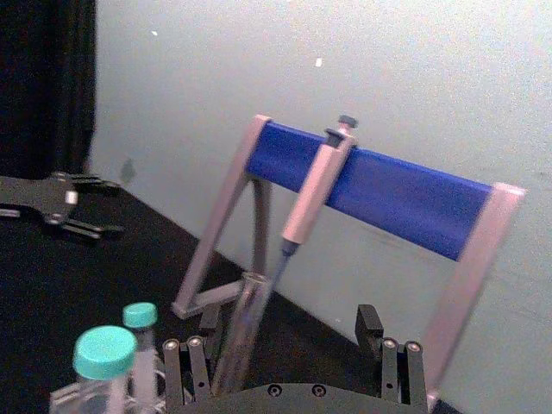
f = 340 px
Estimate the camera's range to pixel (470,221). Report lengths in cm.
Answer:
27.8 centimeters
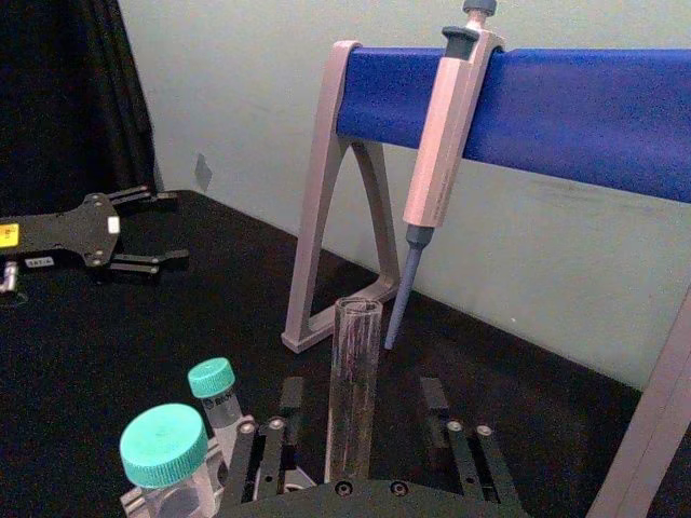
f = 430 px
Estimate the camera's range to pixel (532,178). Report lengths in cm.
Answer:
38.1 centimeters
